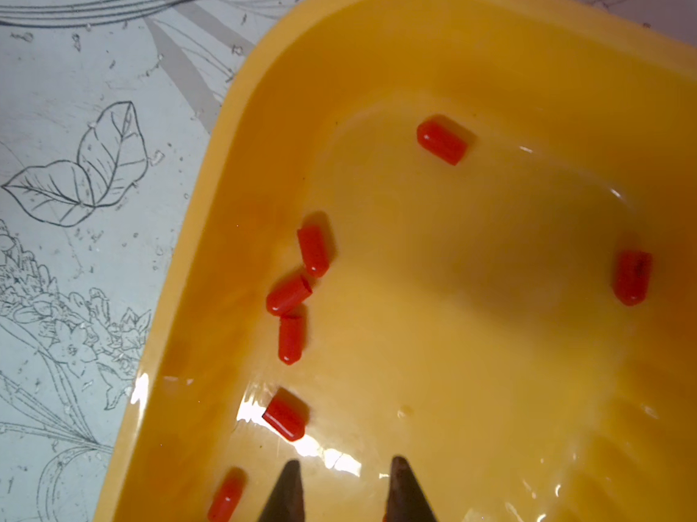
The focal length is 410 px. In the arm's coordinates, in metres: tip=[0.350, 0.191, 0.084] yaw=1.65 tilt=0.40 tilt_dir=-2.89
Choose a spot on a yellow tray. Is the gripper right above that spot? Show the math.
Yellow tray: pixel (211, 271)
Where the gripper would land: (357, 371)
Gap right in the picture ≈ -0.040 m
Gap up in the picture ≈ 0.043 m
Picture right, in the arm's axes = (cos(yaw), sin(yaw)) = (cos(1.65), sin(1.65)) = (-0.079, 0.997)
Picture up, in the arm's axes = (-sin(yaw), cos(yaw)) = (-0.997, -0.079)
Move = gap right × picture right + gap up × picture up = -0.040 × (-0.079, 0.997) + 0.043 × (-0.997, -0.079) = (-0.040, -0.043) m
Target = tip + move = (0.350, 0.191) + (-0.040, -0.043) = (0.310, 0.148) m
Distance to move = √((-0.040)² + (-0.043)²) = 0.059 m
Lined up (within 0.02 m)? 0.059 ≥ 0.02, so no
